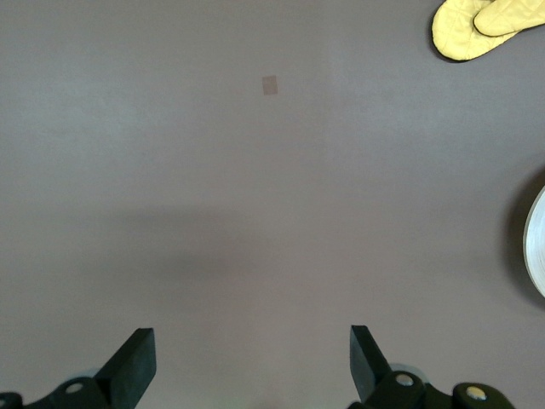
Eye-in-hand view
Query: Estimate, in the real 3D scene, the distance from the spot at pixel (x=304, y=113) to the spot at pixel (x=127, y=233).
Result: About 386 millimetres.
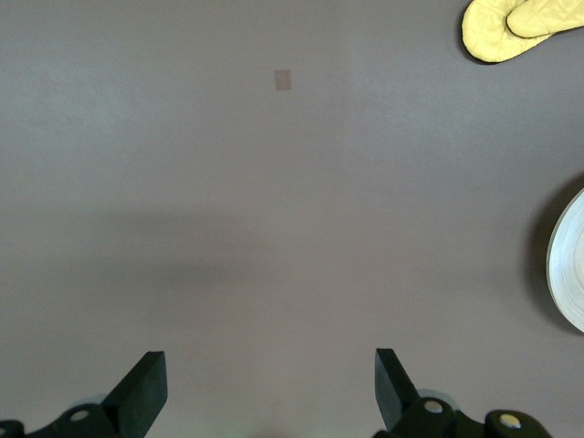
Query: Estimate, in the real 3D scene, the distance from the spot at pixel (x=508, y=349) to the spot at pixel (x=114, y=418).
Result: About 674 millimetres.
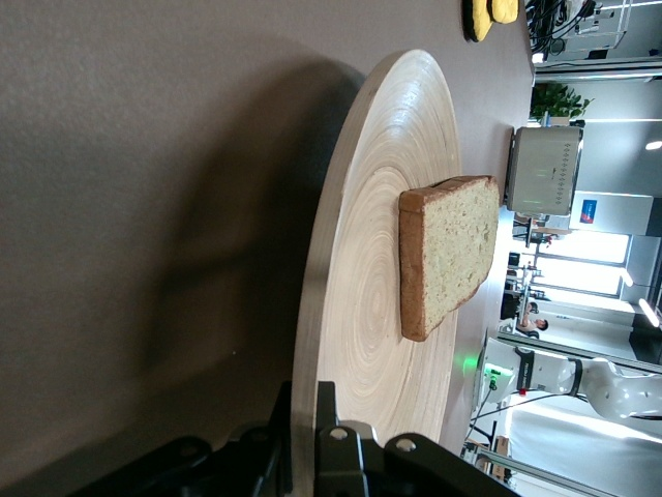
Query: Estimate, in the real 3D scene, the distance from the spot at pixel (x=353, y=278) to the spot at pixel (x=90, y=120).
Result: About 152 millimetres.
